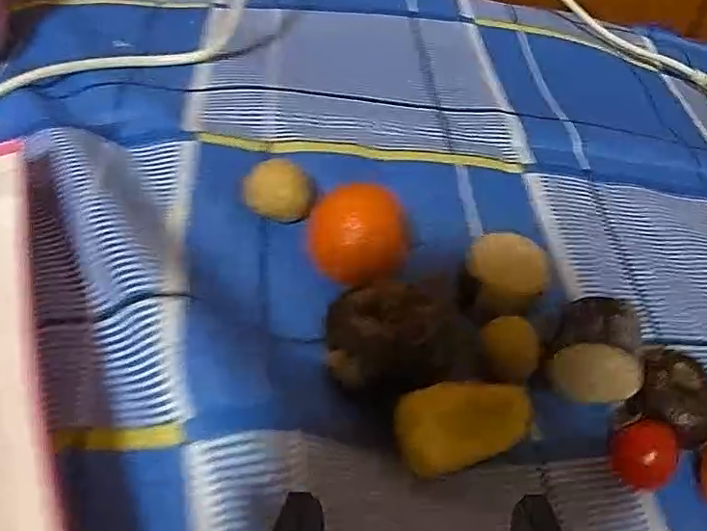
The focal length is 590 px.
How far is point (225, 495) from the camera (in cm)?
16.7
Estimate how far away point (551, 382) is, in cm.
22.4
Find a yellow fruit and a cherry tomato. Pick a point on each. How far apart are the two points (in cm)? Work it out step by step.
Yellow fruit: at (462, 424), depth: about 17.6 cm
Cherry tomato: at (645, 453), depth: about 19.6 cm
Gap across the image: about 6.9 cm
Depth gap = 19.6 - 17.6 = 2.0 cm
Distance = sqrt(gap across the image^2 + depth gap^2) = sqrt(6.9^2 + 2.0^2) = 7.2 cm
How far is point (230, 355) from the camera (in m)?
0.178
